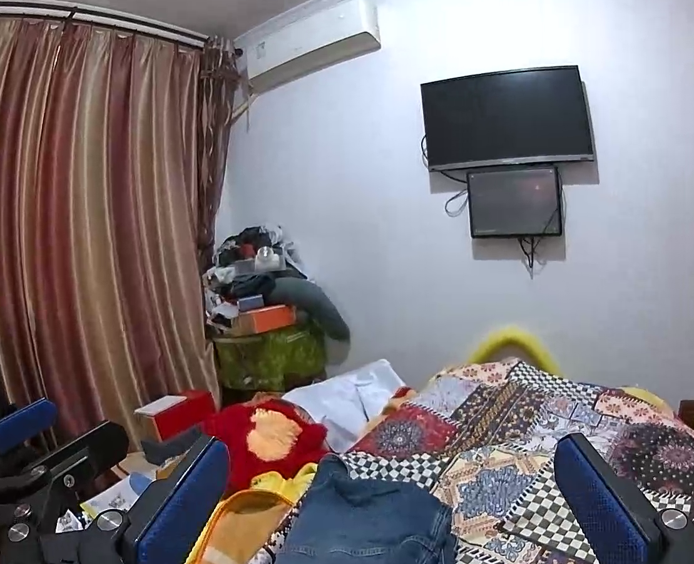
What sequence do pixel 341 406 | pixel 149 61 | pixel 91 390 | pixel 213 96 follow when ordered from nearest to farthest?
pixel 341 406
pixel 91 390
pixel 149 61
pixel 213 96

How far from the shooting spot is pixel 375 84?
1.785m

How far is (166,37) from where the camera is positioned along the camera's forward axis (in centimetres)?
182.0

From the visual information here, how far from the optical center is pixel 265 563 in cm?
43.2

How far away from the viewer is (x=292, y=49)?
185.7 cm

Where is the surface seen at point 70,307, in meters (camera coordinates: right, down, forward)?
(-1.215, 0.070, 1.360)

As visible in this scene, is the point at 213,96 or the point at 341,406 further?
the point at 213,96

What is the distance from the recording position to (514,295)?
157.1 centimetres

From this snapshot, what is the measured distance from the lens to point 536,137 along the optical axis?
1.365 m

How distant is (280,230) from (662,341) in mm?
2022

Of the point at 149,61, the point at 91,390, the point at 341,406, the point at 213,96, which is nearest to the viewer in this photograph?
the point at 341,406

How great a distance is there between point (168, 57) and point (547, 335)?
2.574m

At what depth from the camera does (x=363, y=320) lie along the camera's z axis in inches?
78.36

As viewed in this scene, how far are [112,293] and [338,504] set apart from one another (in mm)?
1515

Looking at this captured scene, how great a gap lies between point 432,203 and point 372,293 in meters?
0.545

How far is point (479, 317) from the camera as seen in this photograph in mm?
1672

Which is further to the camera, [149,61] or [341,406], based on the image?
[149,61]

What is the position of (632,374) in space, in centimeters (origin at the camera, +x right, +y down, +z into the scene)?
(123.5, 37.5, 129.8)

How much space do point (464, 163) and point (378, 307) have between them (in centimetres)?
81.7

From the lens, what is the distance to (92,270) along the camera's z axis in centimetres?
147.9

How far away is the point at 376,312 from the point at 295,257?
57.2cm

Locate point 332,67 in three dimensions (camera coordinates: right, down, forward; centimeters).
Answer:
(-11.0, -119.0, 190.5)

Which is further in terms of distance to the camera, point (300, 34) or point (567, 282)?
point (300, 34)
